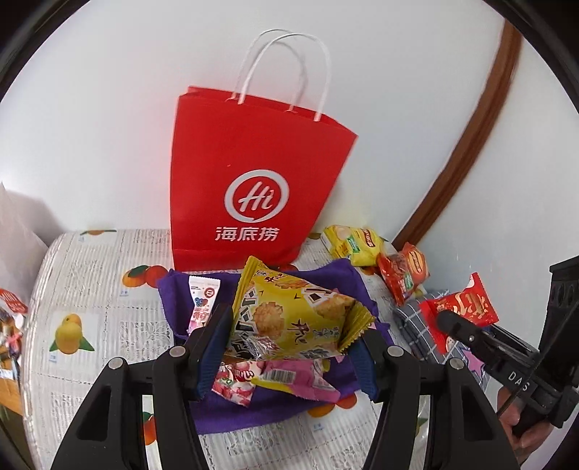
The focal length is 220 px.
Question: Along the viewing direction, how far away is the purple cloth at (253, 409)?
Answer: Approximately 8.4in.

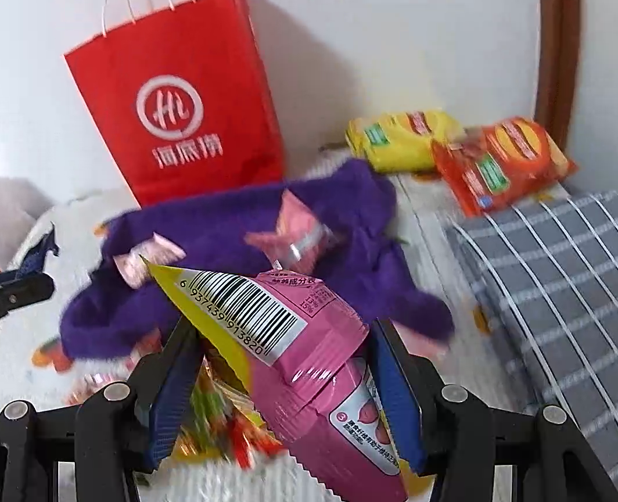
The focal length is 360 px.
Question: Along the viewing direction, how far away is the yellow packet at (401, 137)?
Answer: Approximately 17.9in.

